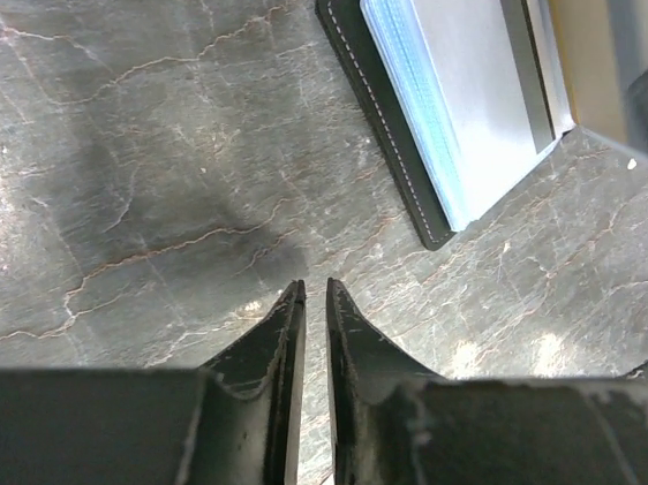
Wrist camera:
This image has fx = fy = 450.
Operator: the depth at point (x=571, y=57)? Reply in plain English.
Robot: 0.172 m, roughly.
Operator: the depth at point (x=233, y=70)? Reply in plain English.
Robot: 0.129 m, roughly.
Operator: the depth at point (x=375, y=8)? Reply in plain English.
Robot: 0.135 m, roughly.
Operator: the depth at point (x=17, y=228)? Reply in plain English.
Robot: 0.114 m, roughly.
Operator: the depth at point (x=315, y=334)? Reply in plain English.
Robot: 0.170 m, roughly.
